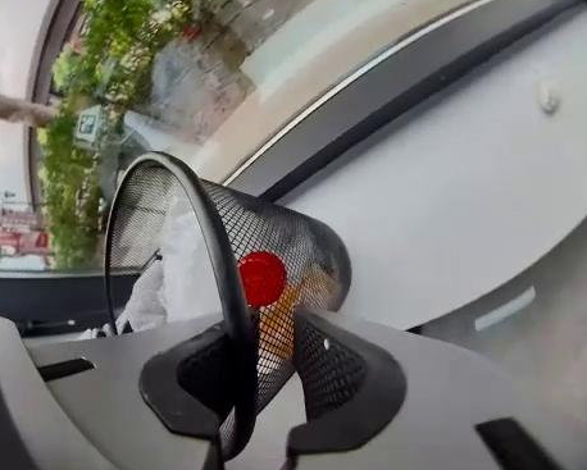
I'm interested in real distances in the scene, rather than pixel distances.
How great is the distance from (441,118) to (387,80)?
91 millimetres

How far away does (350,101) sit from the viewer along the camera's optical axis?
218 mm

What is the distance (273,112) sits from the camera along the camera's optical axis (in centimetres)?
27.1

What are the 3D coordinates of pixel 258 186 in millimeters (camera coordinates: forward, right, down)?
(293, -55, -76)

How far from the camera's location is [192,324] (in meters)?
0.076

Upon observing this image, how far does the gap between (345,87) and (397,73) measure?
0.073m

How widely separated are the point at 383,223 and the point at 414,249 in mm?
51

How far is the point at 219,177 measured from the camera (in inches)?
13.02

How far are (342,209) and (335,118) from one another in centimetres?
12.7

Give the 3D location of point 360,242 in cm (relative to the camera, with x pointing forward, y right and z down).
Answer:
(26.5, 9.3, 1.1)

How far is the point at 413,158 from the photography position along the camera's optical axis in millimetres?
230

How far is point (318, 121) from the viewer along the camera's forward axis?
24.0 centimetres

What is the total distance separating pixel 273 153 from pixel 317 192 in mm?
91

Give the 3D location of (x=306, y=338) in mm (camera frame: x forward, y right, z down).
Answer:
(93, 7, 52)

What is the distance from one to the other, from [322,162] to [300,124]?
63mm

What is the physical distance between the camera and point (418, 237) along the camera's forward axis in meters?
0.229

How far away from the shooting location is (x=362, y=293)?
0.261 metres

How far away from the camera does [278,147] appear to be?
0.892ft
